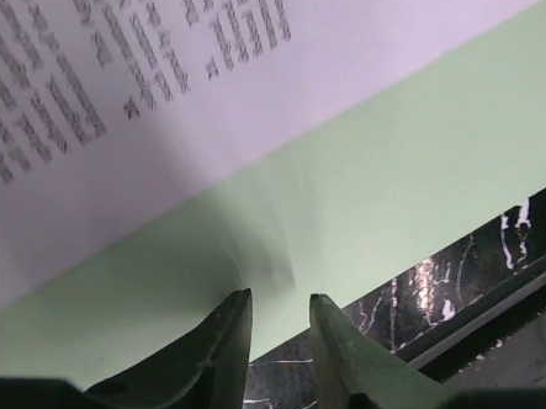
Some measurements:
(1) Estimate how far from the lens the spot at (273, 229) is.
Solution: 15cm
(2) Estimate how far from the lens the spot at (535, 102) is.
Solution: 19cm
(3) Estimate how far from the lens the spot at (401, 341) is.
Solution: 21cm
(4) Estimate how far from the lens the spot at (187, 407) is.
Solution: 6cm
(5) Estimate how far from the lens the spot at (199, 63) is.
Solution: 12cm
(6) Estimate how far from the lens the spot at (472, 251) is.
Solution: 21cm
